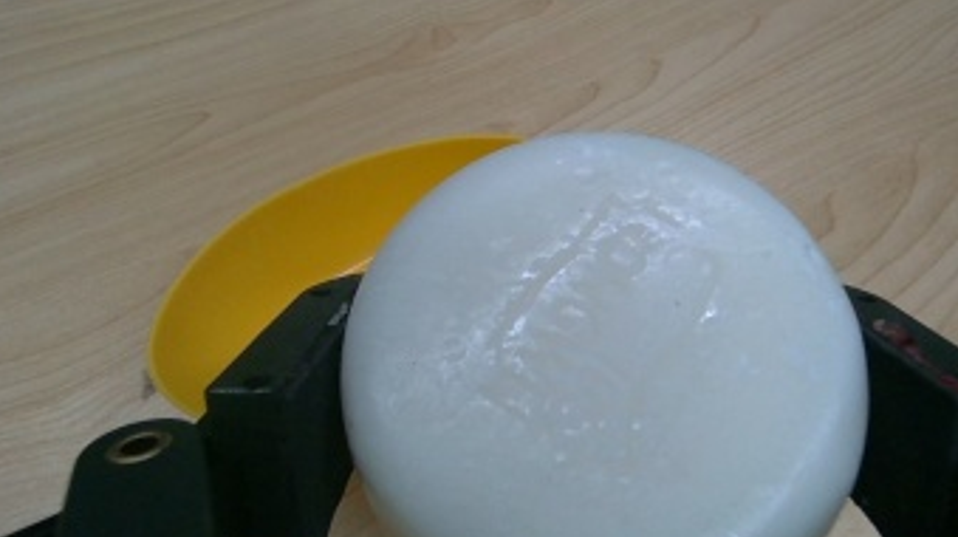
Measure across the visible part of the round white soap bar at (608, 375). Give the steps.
True span ≈ 6.1 cm
Edge pixels: (343, 375), (863, 375)
Apparent span = 863 - 343 = 520 px
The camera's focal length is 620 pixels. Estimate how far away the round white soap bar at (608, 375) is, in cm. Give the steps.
Distance = focal length · true span / apparent span = 620 · 6.1 / 520 = 7.3 cm
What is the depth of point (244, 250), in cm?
16.2
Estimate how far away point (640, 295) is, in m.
0.07
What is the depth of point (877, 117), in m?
0.27
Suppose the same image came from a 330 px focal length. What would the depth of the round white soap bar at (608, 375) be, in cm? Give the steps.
Distance = focal length · true span / apparent span = 330 · 6.1 / 520 = 3.9 cm
